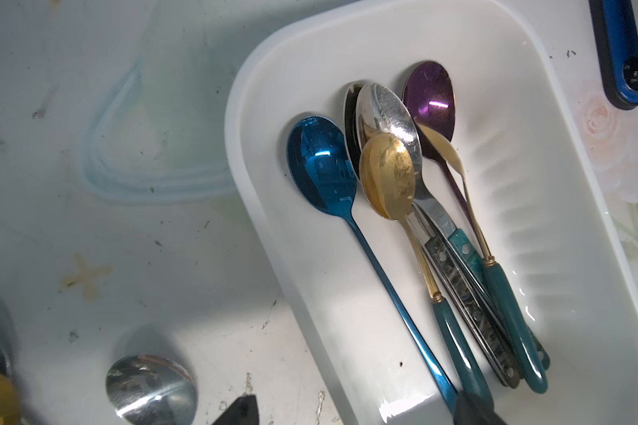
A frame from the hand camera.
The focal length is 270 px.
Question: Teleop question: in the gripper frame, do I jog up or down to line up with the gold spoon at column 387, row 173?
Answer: Up.

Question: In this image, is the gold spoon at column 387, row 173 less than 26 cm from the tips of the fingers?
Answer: Yes.

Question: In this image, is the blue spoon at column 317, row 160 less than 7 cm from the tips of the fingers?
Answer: No.

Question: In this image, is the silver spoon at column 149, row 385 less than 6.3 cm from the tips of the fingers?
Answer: No.

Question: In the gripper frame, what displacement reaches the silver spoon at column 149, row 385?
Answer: Left 10.3 cm, down 3.2 cm and forward 2.6 cm.

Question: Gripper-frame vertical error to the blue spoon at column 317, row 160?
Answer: Up 5.7 cm.

